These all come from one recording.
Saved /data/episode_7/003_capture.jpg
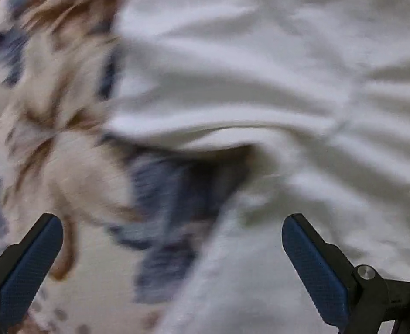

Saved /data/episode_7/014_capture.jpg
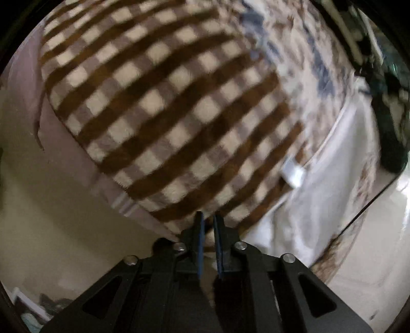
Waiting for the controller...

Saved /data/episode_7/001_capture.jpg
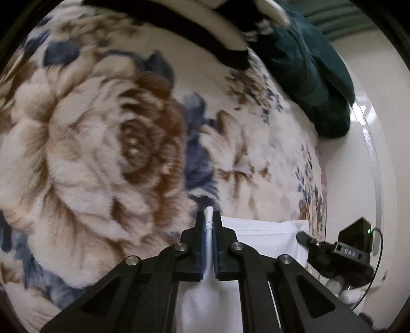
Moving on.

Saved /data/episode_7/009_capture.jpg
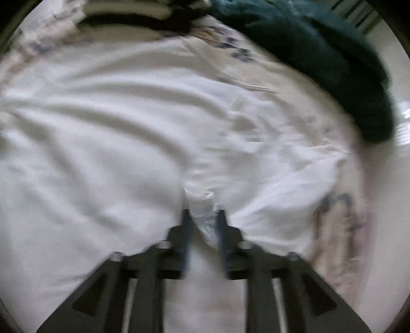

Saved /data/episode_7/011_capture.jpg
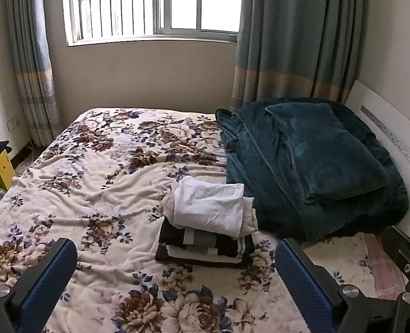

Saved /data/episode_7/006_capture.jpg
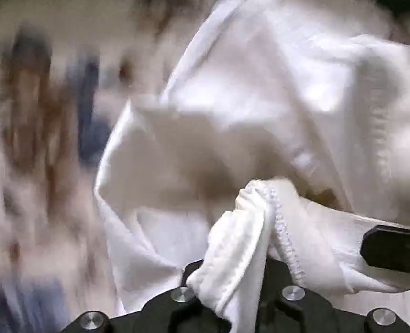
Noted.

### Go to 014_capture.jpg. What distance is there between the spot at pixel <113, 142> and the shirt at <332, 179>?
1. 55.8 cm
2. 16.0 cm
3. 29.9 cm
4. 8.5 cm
3

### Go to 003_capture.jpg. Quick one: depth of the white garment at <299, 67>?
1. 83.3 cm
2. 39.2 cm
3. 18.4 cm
3

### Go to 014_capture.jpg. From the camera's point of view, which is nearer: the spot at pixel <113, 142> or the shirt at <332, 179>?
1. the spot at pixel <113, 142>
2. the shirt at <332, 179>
1

